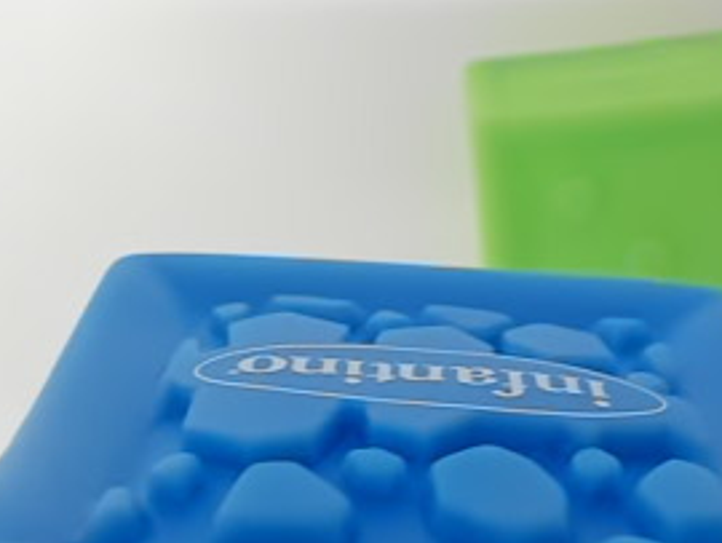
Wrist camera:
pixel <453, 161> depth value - 262 mm
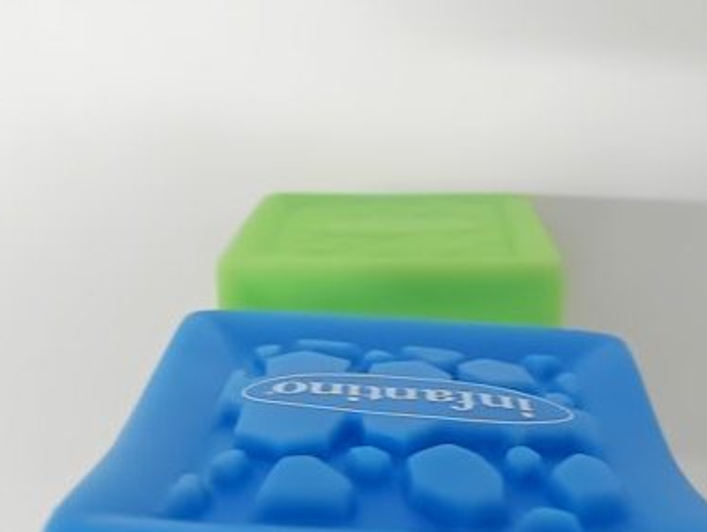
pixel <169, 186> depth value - 191 mm
